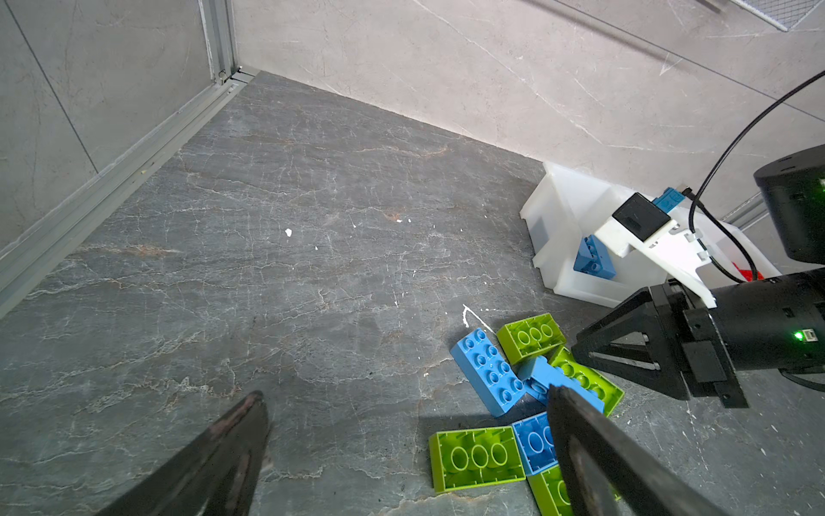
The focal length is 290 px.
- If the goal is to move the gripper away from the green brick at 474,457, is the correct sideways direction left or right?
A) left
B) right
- A
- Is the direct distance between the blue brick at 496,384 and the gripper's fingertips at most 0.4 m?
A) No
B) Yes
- B
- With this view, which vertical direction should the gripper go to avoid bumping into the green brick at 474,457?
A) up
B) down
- A
